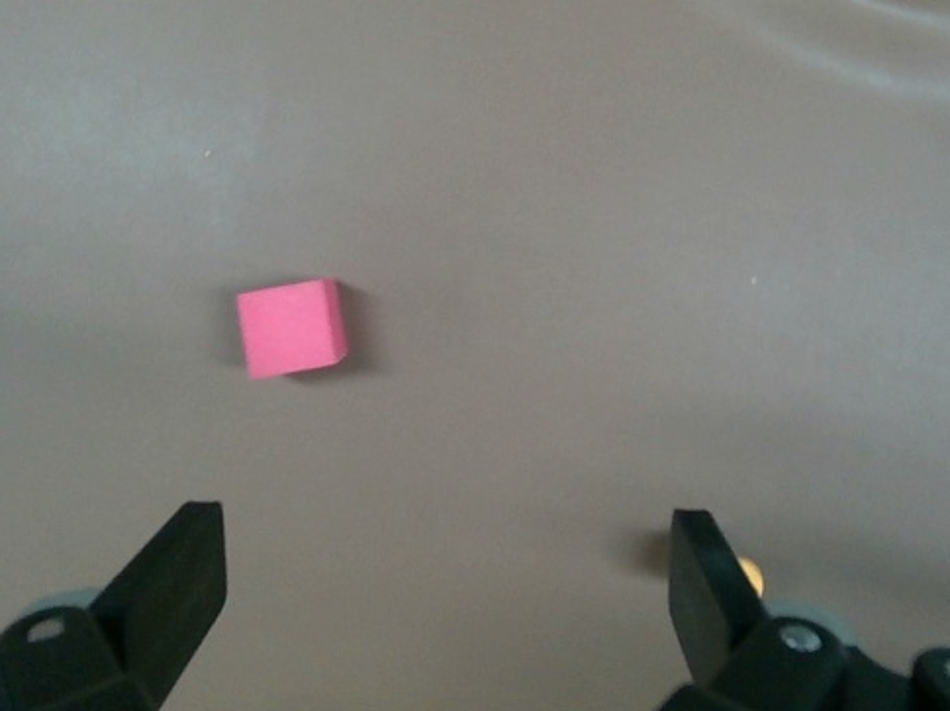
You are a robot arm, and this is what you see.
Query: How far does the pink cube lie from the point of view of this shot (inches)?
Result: Approx. 20.4 in
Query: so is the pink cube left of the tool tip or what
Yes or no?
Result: Yes
